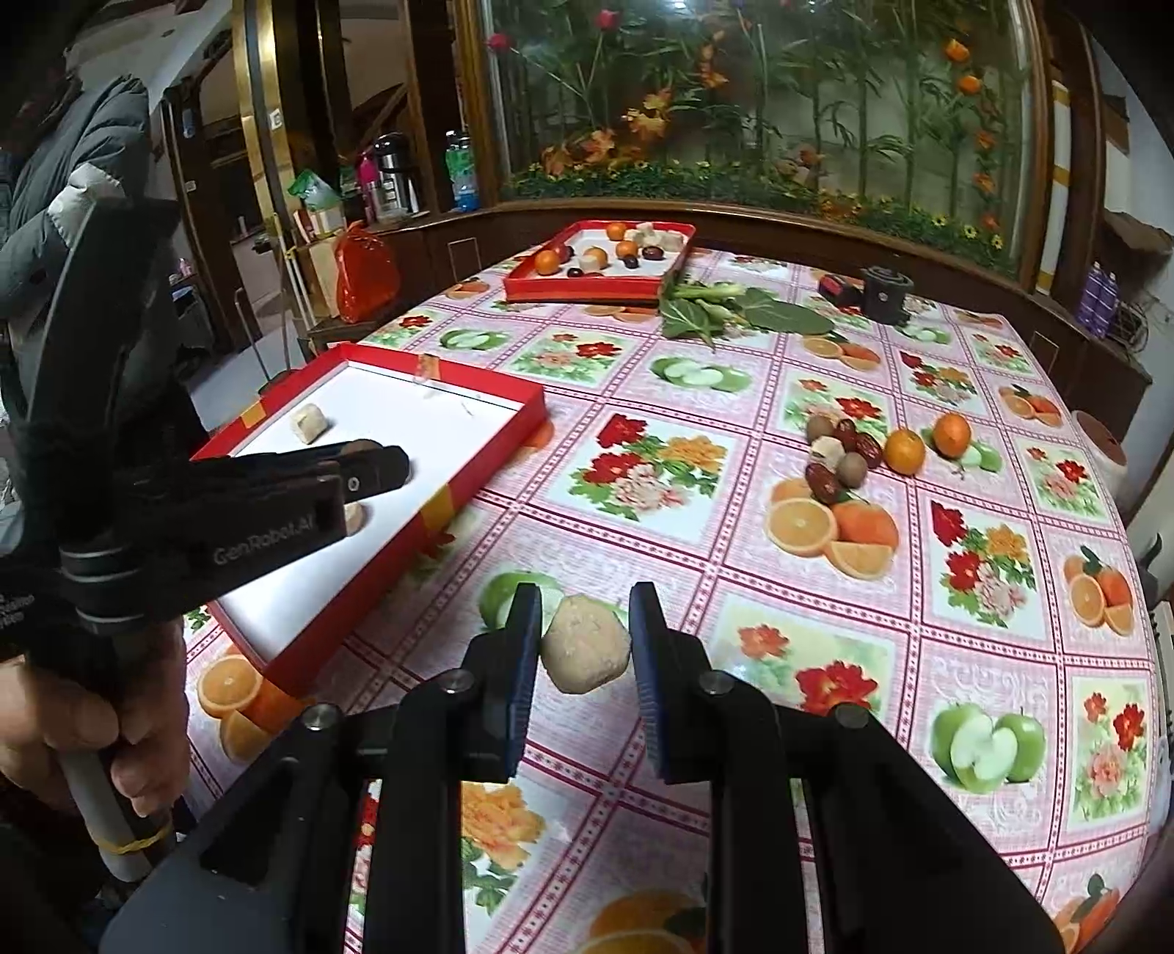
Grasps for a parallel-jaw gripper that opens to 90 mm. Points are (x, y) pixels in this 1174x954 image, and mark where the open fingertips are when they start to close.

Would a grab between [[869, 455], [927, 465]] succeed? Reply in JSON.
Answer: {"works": false, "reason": "finger_hits_object"}

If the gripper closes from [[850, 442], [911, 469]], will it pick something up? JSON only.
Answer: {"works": false, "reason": "too_narrow"}

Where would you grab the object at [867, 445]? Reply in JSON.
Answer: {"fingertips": [[878, 434], [884, 479]]}

